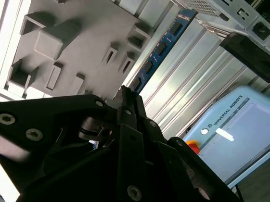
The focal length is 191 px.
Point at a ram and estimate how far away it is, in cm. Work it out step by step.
Location: (159, 48)
Edges: (134, 90), (189, 10)
Size in the image = √((189 − 134)² + (90 − 10)²) = 97 px
Physical size ≈ 7.3 cm
Distance = focal length × physical size / size in the image = 191 × 7.3 / 97 = 14.4 cm
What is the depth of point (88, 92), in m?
0.401
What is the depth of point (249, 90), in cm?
36.6
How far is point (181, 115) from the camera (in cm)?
43.8
